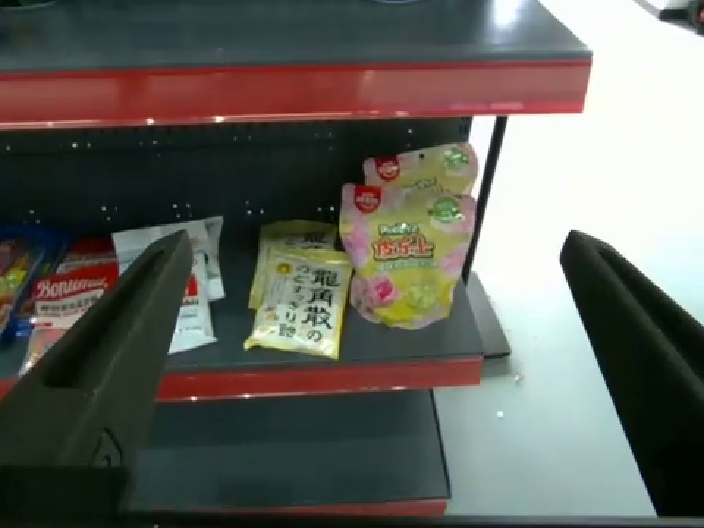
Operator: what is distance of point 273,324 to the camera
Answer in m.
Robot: 0.683 meters
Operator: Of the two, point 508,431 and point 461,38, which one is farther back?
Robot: point 508,431
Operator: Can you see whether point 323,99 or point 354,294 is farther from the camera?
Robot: point 354,294
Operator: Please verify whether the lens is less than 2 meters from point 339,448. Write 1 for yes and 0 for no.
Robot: 1
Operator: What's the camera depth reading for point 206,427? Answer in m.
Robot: 1.012 meters
